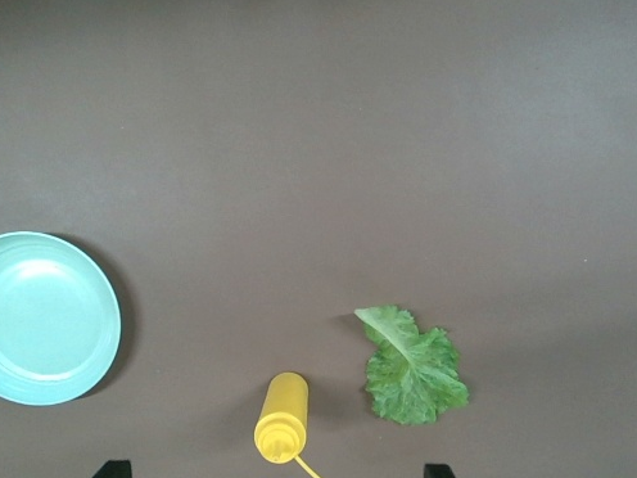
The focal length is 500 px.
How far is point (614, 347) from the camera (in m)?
0.58
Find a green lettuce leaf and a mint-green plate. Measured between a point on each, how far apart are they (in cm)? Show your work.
Green lettuce leaf: at (412, 382), depth ≈ 57.1 cm
Mint-green plate: at (31, 305), depth ≈ 57.0 cm
Offset in the image plane ≈ 44.9 cm
Depth offset = 57.1 - 57.0 = 0.1 cm
Total distance = √(offset in the image plane² + depth offset²) = √(44.9² + 0.1²) = 44.9 cm
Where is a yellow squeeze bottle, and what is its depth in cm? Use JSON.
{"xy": [281, 424], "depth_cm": 44.6}
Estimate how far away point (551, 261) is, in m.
0.57
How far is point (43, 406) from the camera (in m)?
0.60
